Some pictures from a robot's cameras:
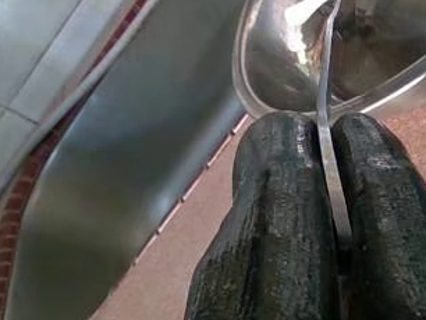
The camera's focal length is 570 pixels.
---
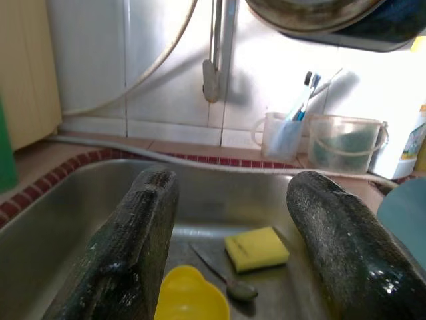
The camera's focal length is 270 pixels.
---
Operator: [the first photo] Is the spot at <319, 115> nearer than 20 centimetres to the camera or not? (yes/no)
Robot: Yes.
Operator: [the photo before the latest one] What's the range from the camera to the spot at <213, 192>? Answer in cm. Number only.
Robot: 24.1
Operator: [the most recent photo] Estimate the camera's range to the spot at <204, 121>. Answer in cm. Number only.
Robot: 51.6
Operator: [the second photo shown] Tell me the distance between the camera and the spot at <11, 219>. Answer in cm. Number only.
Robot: 28.3
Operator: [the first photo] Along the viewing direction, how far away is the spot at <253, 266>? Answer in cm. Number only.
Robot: 6.3
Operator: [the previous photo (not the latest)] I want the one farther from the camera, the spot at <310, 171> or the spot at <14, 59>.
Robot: spot at <14, 59>
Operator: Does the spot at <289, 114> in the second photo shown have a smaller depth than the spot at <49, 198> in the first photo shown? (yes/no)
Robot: Yes.
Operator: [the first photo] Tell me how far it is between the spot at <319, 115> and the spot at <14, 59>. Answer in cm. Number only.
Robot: 56.2
